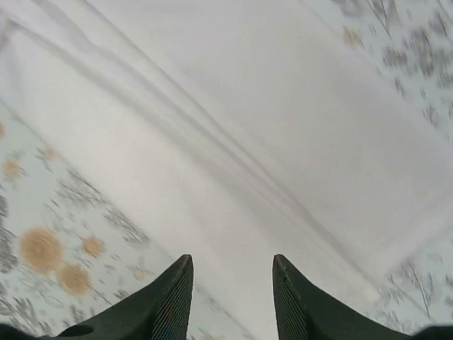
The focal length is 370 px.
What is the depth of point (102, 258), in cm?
32.5
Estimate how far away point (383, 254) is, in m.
0.289
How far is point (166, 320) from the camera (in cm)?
9.4
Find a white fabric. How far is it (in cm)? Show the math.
Pixel: (260, 145)
Edge pixels: (115, 202), (298, 4)
Size in pixels = √((298 - 115)² + (202 - 4)²) = 270 px
Real size ≈ 21.5 cm
Distance = focal length × real size / size in pixels = 370 × 21.5 / 270 = 29.5 cm
